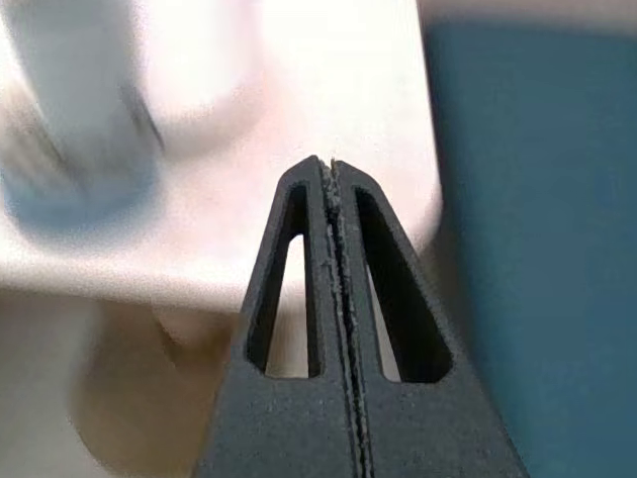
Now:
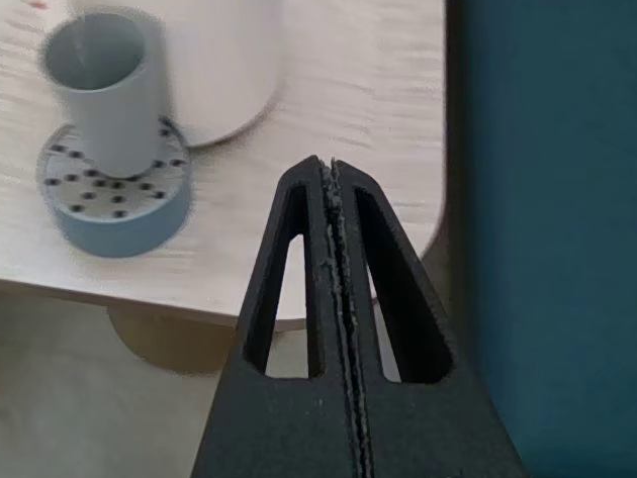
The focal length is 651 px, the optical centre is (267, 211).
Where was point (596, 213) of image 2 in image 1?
[598, 267]
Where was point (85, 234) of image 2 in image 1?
[41, 218]
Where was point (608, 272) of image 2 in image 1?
[621, 324]
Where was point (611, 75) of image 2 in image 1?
[591, 143]
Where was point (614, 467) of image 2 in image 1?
out of view
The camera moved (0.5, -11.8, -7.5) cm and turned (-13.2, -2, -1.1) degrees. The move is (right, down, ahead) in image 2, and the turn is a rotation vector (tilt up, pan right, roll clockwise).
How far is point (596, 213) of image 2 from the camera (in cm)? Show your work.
Same point in image 1: (598, 267)
Lens distortion: small
Corrected for the turn = (598, 267) rotated by (13.2, 2, 1.1) degrees = (629, 123)
Parallax in y = 123 − 213 = -90 px
Pixels from centre = 123 − 211 = -88 px
Depth = (focal length × move down − pixels from centre × move ahead) / parallax = (651 × (-11.8) − (-88) × (-7.5)) / (-90) = (-7681.8 − 660) / (-90) = -8341.8 / (-90) = 92.7 cm
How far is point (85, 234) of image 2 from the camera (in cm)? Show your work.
Same point in image 1: (41, 218)
Lens distortion: small
Corrected for the turn = (41, 218) rotated by (13.2, 2, 1.1) degrees = (62, 62)
Parallax in y = 62 − 234 = -172 px
Pixels from centre = 62 − 211 = -149 px
Depth = (focal length × move down − pixels from centre × move ahead) / parallax = (651 × (-11.8) − (-149) × (-7.5)) / (-172) = (-7681.8 − 1117.5) / (-172) = -8799.3 / (-172) = 51.2 cm
